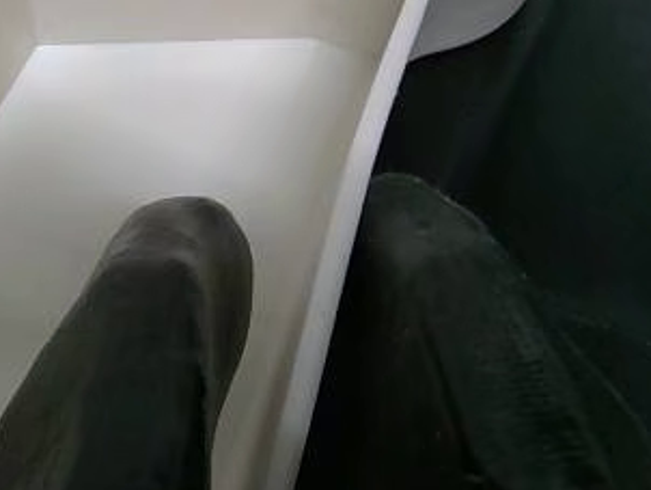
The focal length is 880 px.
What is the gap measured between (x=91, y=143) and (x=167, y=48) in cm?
2.3

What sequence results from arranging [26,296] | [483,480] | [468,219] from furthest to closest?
[26,296], [468,219], [483,480]

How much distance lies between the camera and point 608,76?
161 mm

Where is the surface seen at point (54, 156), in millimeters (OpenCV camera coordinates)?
(-45, -14, 141)

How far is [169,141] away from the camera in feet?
0.474

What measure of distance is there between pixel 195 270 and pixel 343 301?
0.069 ft

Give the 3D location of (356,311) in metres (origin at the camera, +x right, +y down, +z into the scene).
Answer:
(0.003, 0.006, 0.086)

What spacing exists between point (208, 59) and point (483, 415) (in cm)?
10.3

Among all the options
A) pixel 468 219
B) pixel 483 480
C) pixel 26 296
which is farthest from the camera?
pixel 26 296

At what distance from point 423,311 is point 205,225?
23 millimetres

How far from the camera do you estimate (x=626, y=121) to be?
15.7 centimetres

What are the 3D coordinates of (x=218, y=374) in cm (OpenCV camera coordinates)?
(-0.9, 1.1, 7.4)

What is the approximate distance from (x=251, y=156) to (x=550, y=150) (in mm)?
51

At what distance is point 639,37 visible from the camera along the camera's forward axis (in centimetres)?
16.4

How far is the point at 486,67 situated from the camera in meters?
0.160

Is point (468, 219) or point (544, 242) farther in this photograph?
point (544, 242)

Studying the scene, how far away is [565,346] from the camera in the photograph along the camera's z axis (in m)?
0.071

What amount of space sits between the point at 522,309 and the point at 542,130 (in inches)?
3.59

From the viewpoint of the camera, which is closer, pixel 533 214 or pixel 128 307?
pixel 128 307

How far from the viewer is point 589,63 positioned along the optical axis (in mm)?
162

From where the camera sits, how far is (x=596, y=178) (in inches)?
5.96

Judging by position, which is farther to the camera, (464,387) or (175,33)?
(175,33)

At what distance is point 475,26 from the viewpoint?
154 mm
